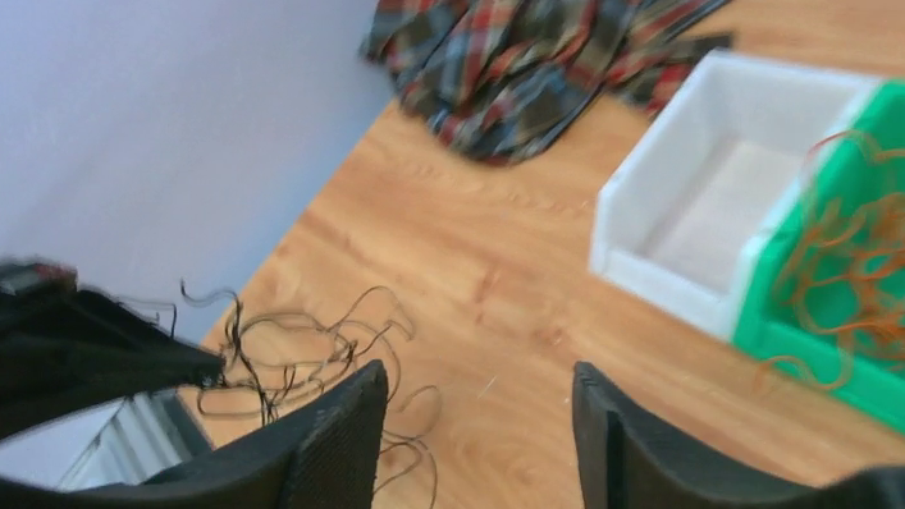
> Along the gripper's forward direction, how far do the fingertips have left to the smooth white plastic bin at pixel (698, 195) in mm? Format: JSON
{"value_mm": 275}
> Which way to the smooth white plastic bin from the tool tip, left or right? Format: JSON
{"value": "right"}
